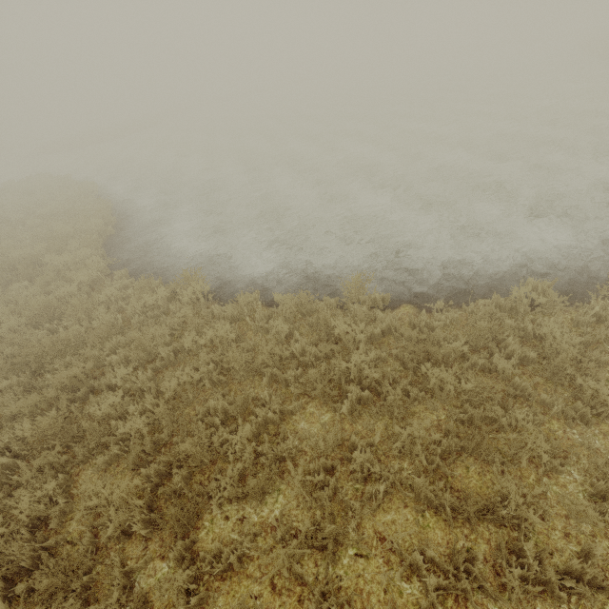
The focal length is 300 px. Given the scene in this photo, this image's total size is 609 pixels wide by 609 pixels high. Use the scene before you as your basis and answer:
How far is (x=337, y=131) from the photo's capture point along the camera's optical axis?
21578 millimetres

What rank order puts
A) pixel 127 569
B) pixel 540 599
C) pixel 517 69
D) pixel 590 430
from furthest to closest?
pixel 517 69, pixel 590 430, pixel 127 569, pixel 540 599

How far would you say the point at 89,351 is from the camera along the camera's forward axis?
588 cm

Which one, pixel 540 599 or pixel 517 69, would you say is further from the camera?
pixel 517 69

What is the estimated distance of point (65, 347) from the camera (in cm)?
620

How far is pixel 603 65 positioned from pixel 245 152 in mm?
28465

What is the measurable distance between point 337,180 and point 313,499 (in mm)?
12422

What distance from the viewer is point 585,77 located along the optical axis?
70.8 feet

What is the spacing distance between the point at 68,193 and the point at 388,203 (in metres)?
17.9

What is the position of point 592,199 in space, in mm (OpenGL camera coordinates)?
(7976, 2914, -8438)

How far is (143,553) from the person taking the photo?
11.7 ft

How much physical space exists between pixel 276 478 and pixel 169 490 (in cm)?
135

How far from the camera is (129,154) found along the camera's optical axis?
28031mm

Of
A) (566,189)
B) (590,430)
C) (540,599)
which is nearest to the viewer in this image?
(540,599)

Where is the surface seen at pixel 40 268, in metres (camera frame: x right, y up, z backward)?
(-8.39, 1.13, -9.67)

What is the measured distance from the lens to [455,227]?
27.7ft

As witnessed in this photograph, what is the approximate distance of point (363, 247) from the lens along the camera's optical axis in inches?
329

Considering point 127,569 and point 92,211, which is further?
point 92,211

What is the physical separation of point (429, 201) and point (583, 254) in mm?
4668

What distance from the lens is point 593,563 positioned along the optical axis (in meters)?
2.72

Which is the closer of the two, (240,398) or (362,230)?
(240,398)

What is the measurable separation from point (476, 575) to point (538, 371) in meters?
2.93
